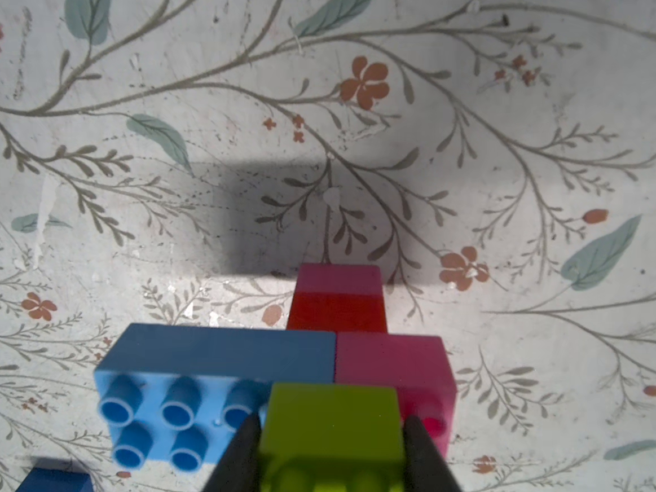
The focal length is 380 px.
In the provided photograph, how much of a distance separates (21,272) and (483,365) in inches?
7.88

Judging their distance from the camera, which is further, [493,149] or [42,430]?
[42,430]

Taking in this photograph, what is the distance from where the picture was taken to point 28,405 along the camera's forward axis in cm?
19.7

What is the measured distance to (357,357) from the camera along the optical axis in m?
0.11

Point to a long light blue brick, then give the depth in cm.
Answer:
[186, 375], 10.3 cm

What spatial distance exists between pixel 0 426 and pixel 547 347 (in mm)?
268

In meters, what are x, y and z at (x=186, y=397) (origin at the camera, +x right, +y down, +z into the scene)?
(-0.036, 0.036, 0.102)

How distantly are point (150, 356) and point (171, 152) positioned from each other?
67 mm

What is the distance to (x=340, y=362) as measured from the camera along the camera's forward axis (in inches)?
4.21

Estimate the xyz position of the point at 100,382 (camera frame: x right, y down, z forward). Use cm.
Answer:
(-6.1, 3.4, 10.6)

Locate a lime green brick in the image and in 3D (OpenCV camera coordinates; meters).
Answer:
(333, 474), at (0.001, 0.044, 0.082)

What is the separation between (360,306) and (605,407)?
0.430 ft

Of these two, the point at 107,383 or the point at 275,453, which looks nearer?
the point at 275,453

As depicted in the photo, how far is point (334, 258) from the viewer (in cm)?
15.0

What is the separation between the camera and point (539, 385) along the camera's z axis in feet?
0.56

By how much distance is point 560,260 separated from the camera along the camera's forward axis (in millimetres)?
144

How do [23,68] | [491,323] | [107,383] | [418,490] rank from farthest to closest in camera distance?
[491,323], [23,68], [107,383], [418,490]

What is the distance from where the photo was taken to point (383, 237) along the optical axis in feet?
0.48

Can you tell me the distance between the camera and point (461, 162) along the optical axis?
0.13 m
